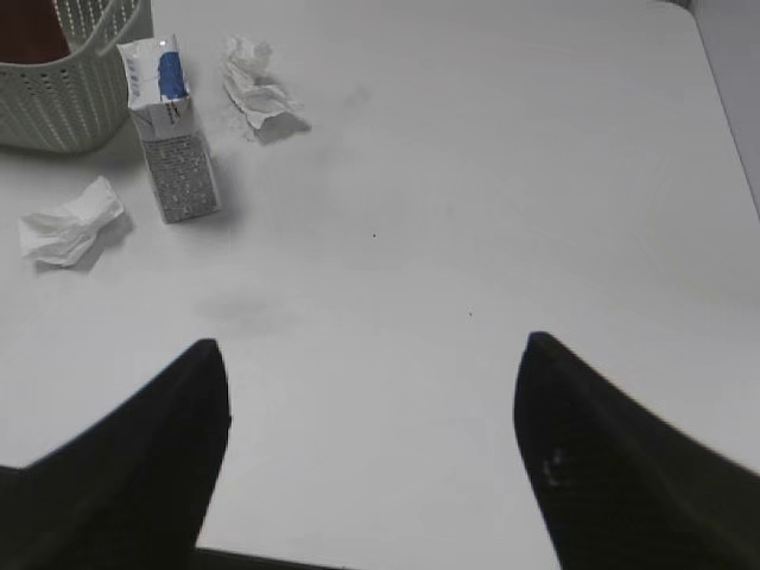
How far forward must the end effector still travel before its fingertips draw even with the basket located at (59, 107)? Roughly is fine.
About 0.31 m, forward only.

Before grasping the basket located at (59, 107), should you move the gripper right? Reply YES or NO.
NO.

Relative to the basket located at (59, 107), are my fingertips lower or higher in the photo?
The fingertips are lower in the photo.

